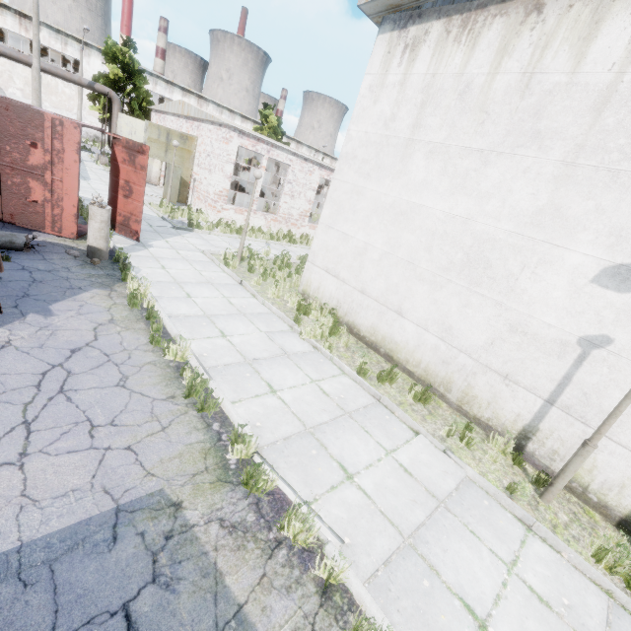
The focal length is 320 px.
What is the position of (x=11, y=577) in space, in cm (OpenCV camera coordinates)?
(-247, 213, 256)

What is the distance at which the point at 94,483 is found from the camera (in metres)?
3.40

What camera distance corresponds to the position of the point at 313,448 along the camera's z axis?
15.9ft

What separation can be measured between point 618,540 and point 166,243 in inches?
547

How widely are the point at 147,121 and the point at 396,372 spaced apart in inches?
731

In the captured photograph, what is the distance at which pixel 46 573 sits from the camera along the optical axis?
8.69 ft

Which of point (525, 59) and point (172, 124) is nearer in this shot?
point (525, 59)

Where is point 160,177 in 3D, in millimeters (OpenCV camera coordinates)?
(-11466, -10156, 23297)

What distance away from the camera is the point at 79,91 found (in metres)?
32.7

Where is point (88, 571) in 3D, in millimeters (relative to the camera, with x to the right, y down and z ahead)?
(-1974, 2222, 2740)

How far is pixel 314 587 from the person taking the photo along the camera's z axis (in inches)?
125

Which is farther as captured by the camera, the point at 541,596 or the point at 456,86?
the point at 456,86

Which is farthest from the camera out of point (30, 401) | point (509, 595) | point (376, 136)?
point (376, 136)

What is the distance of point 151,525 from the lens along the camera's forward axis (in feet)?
10.5

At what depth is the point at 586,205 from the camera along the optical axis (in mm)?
5488

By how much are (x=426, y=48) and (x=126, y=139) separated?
8.76 meters

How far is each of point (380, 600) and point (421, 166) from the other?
807 centimetres

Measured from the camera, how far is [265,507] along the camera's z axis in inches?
148

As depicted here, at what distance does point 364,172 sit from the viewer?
28.8ft

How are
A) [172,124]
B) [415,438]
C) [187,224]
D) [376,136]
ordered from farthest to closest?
[172,124]
[187,224]
[376,136]
[415,438]

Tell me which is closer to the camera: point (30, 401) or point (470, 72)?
point (30, 401)

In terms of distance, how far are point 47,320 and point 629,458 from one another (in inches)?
402

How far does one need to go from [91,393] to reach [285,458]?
2900 millimetres
